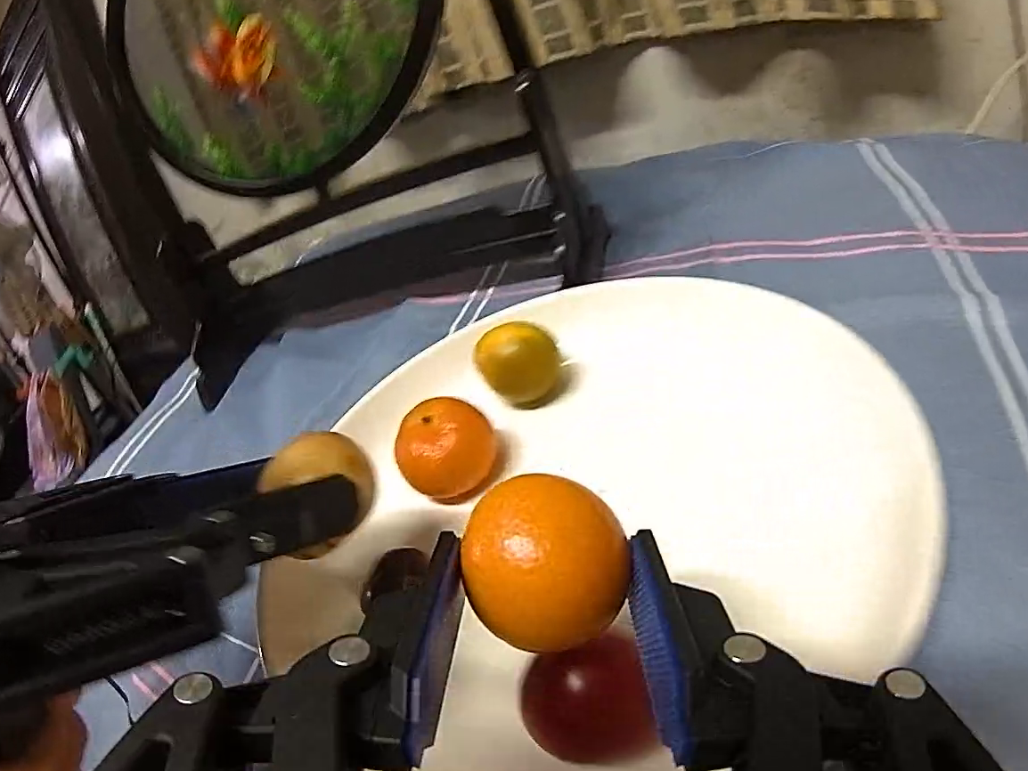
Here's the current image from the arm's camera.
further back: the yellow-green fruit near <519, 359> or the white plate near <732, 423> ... yellow-green fruit
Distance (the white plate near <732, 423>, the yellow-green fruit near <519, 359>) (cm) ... 9.9
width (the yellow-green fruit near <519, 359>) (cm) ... 4.1
